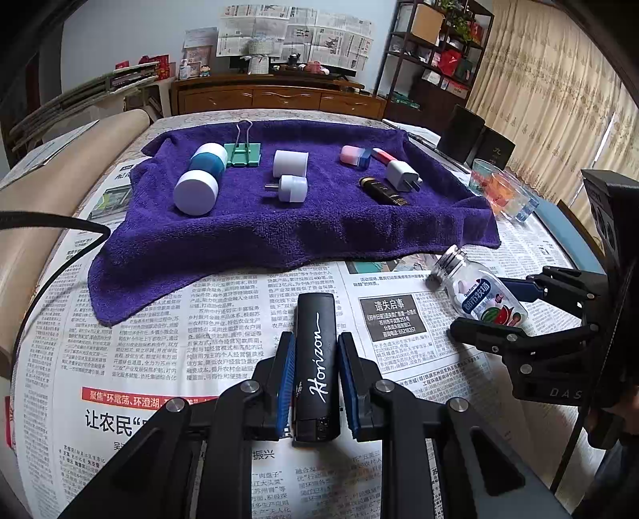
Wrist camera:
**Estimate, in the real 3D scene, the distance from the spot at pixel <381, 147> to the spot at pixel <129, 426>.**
0.399 m

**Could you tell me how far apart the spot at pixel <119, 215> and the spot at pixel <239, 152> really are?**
0.139 m

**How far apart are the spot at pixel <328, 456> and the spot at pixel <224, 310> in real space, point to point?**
0.096 m

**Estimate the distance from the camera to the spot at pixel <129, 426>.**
0.079 m

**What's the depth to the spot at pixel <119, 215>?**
0.169 m

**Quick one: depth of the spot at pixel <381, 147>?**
0.311 m

